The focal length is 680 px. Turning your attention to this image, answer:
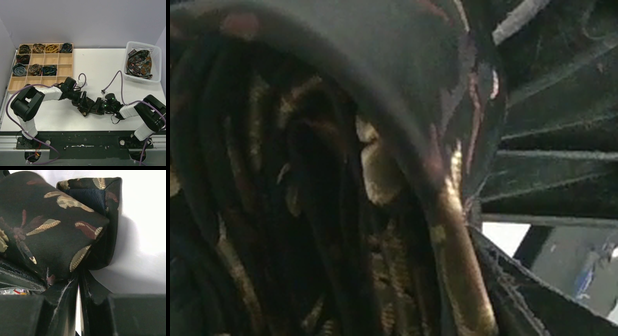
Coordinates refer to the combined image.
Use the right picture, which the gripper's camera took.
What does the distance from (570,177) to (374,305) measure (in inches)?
2.98

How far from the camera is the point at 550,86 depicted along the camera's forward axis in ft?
0.478

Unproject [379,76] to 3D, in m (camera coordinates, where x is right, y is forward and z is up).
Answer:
(-0.002, 0.090, 0.012)

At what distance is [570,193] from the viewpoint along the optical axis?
0.170 meters

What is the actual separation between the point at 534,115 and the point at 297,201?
6.2cm

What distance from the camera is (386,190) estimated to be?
0.339ft

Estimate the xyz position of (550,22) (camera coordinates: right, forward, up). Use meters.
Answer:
(0.031, 0.136, 0.029)

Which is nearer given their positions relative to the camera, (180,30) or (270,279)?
(180,30)

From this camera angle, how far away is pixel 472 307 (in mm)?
97

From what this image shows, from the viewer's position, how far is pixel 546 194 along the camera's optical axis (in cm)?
17.0

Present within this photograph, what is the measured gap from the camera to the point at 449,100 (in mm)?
105

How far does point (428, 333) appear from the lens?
11.0 centimetres

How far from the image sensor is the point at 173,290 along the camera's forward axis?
0.346ft

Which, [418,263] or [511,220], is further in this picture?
[511,220]

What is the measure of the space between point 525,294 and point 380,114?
3.5cm

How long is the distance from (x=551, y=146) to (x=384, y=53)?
0.073 m

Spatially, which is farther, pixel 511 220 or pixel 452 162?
pixel 511 220
